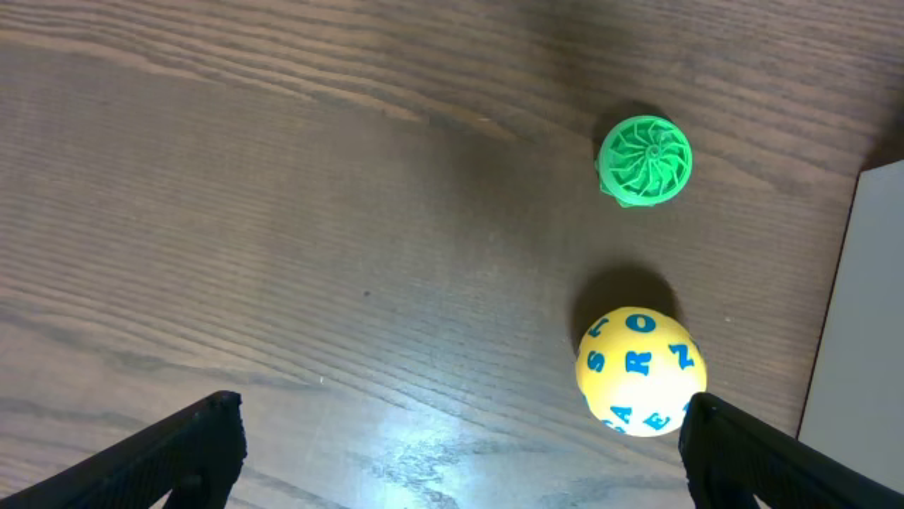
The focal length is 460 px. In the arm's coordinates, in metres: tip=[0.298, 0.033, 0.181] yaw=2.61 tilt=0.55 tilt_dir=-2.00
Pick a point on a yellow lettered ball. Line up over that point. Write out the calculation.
Yellow lettered ball: at (641, 366)
Going straight down, the gripper lands at: (472, 338)
Error right in the image ≈ 0.082 m
Error up in the image ≈ -0.007 m
Image right, in the arm's axes = (cos(yaw), sin(yaw)) = (cos(2.61), sin(2.61)) = (-0.862, 0.507)
Image up, in the arm's axes = (-sin(yaw), cos(yaw)) = (-0.507, -0.862)
Move = error right · image right + error up · image up = 0.082 · (-0.862, 0.507) + (-0.007) · (-0.507, -0.862) = (-0.067, 0.048) m
Target = tip + move = (0.298, 0.033) + (-0.067, 0.048) = (0.231, 0.081) m
Distance to move = √((-0.067)² + 0.048²) = 0.082 m
Lined up before the move (within 0.02 m)? 0.082 ≥ 0.02, so no
